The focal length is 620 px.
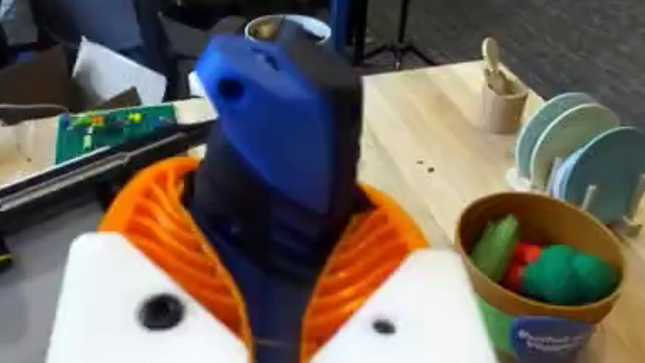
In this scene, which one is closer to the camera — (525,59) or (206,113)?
(206,113)

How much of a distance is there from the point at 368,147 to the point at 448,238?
0.18m

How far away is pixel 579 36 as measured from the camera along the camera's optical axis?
329.4cm

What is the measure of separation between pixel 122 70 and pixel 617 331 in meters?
0.81

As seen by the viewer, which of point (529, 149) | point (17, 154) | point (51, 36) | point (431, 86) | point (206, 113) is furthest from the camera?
point (51, 36)

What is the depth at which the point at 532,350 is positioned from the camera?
1.741 feet

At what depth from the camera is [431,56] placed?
3.01 meters

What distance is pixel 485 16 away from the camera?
135.69 inches

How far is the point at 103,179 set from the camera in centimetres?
25.9

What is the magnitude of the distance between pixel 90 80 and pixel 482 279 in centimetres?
82.6

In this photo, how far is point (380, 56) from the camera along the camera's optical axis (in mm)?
2694

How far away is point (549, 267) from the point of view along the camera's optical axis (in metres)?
0.54

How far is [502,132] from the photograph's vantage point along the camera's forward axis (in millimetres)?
873

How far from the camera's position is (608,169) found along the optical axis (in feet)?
2.16

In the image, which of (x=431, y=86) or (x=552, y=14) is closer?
(x=431, y=86)

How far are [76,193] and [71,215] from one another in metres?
0.01

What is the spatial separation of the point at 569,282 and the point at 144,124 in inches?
21.72

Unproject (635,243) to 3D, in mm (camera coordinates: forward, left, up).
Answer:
(729, -346, -68)

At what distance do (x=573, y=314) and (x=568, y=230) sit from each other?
4.08 inches

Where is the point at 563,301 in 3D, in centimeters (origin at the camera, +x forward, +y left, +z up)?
(53.3, -19.5, -9.7)

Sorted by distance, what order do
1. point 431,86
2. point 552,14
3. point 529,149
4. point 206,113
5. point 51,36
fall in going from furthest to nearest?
1. point 552,14
2. point 51,36
3. point 431,86
4. point 206,113
5. point 529,149

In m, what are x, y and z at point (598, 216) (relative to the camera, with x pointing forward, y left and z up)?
(0.676, -0.285, -0.036)

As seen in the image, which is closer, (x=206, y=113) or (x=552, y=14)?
(x=206, y=113)
